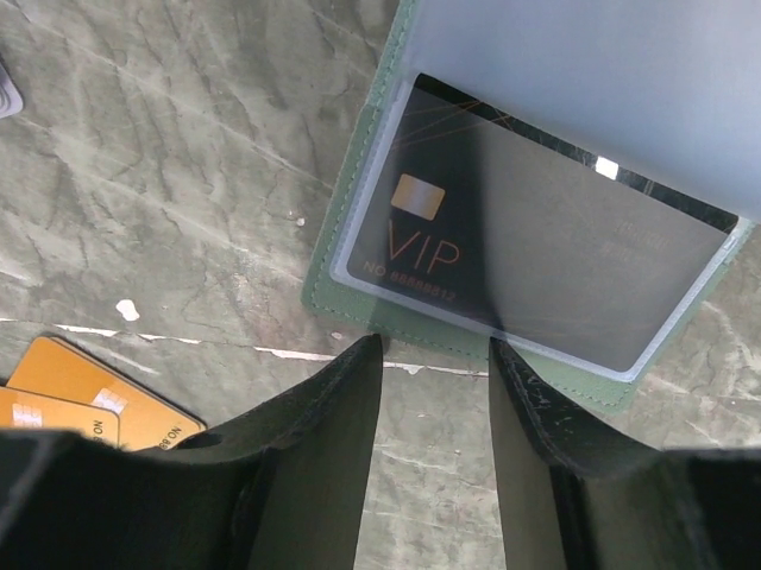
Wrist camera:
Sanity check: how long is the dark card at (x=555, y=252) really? Estimated 0.086 meters.
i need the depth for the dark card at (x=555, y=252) Depth: 0.132 meters.
